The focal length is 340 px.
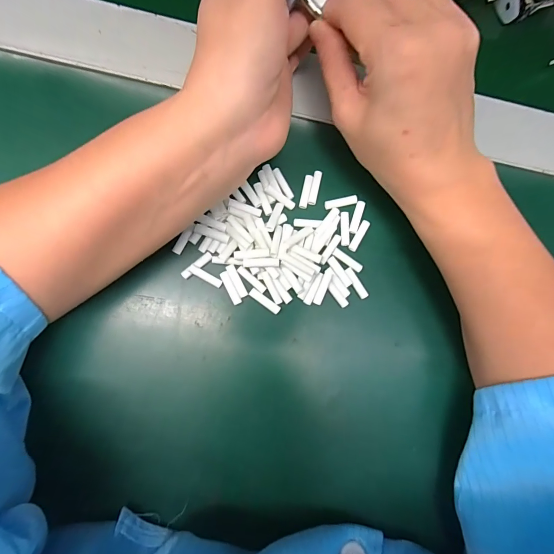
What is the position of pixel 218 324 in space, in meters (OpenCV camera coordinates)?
(-0.038, 0.031, 0.218)

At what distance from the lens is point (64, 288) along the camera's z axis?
0.539 feet

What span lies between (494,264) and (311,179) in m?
0.121

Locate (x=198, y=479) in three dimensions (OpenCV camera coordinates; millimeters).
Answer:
(-48, 125, 208)

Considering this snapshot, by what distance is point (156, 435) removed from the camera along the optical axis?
0.209m

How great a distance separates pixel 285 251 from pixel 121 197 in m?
0.104

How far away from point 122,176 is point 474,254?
0.183 meters

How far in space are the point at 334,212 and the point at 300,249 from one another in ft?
0.113

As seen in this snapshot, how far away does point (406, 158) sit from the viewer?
174mm

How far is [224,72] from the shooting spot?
14.7 centimetres

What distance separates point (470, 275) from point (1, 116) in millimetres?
308

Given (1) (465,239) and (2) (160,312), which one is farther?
(2) (160,312)

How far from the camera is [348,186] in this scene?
0.766 feet

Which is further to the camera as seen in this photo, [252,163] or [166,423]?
[166,423]

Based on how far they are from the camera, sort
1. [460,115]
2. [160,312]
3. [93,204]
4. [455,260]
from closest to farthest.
[93,204]
[460,115]
[455,260]
[160,312]

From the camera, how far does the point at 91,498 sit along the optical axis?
0.186 meters

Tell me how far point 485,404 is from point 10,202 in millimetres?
267

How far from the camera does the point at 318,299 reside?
0.222m

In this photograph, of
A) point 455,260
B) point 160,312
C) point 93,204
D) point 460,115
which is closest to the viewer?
point 93,204

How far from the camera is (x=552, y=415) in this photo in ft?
0.572

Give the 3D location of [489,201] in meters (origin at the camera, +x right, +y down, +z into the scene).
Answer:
(0.114, -0.040, 0.180)

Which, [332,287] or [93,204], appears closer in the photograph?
[93,204]

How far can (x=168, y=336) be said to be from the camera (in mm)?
213
